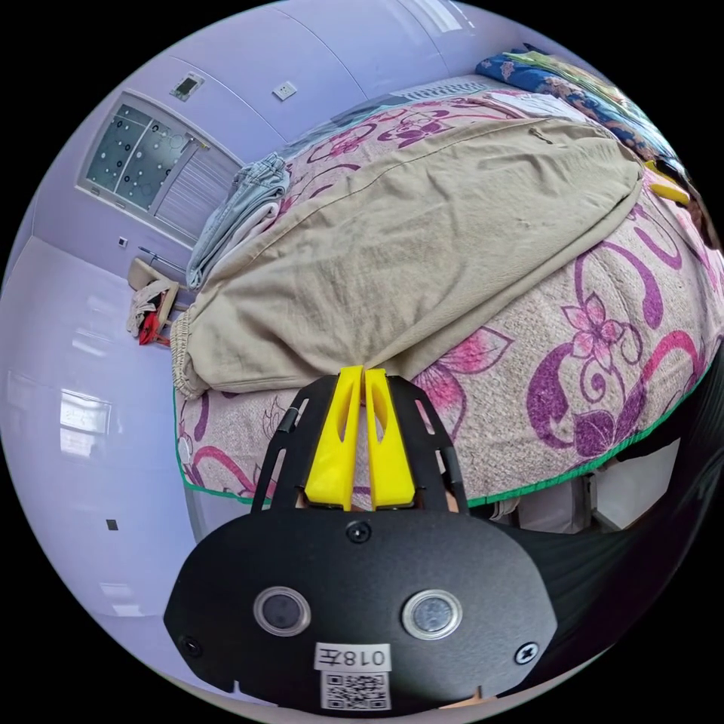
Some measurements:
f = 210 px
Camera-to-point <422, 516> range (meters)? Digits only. 0.049
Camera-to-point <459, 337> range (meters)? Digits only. 0.190
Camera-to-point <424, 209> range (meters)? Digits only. 0.225
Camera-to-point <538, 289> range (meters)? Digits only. 0.166
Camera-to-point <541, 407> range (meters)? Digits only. 0.151
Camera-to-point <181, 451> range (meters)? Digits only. 0.393
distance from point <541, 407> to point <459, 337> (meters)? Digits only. 0.104
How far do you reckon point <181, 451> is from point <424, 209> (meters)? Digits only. 0.708
